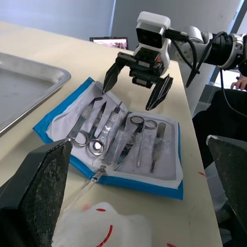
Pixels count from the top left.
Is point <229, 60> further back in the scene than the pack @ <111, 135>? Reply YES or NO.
YES

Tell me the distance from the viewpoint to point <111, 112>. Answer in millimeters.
Looks like 318 mm.

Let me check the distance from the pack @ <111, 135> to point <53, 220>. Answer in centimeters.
Estimated: 20.9 cm.

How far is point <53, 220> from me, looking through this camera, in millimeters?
It's roughly 75 mm from the lens.

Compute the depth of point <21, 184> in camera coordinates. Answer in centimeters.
Approximately 6.0 cm.

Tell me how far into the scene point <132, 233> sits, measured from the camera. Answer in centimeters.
That's 14.5 cm.

